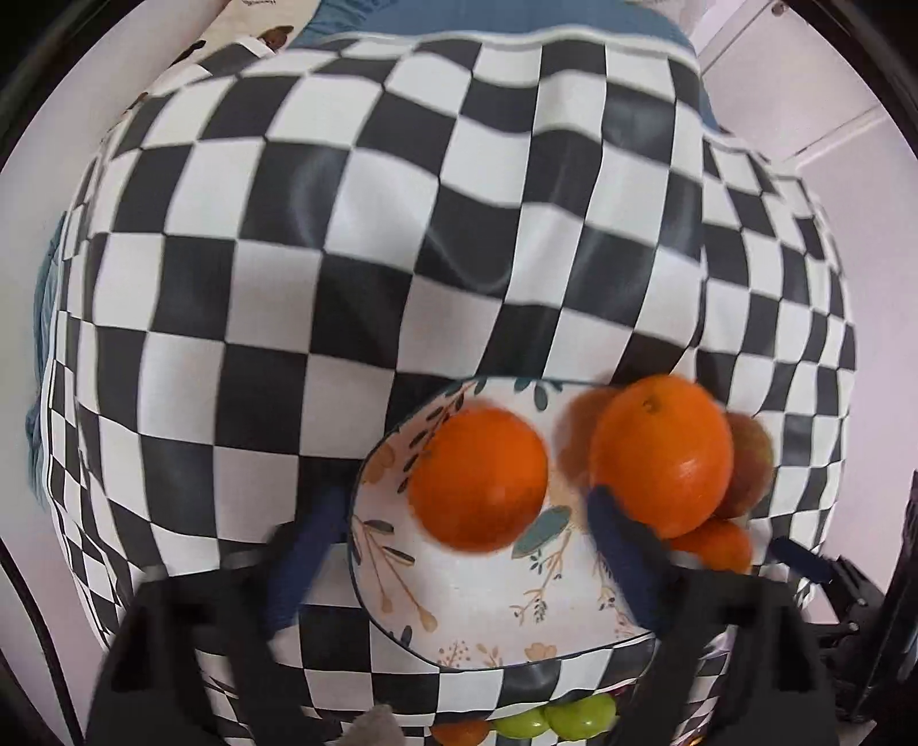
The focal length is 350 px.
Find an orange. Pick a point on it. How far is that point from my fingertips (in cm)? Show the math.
Where the fingertips would meet: pixel (459, 480), depth ≈ 13.1 cm
Orange: pixel (479, 479), depth ≈ 13.0 cm
Forward = object depth - fingertip depth = 13.0 - 13.1 = -0.1 cm
Right of the fingertips ≈ 0.7 cm
Down from the fingertips ≈ -0.1 cm
Distance = sqrt(forward^2 + right^2 + down^2) = sqrt((-0.1)^2 + 0.7^2 + (-0.1)^2) = 0.7 cm
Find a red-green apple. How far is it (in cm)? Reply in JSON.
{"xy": [746, 465], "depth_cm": 14.6}
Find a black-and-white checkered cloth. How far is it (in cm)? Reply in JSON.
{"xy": [401, 229], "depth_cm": 12.7}
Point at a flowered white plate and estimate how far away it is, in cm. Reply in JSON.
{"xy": [471, 608], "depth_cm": 16.2}
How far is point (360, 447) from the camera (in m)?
0.149
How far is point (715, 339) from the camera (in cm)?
17.9
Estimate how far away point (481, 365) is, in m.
0.158
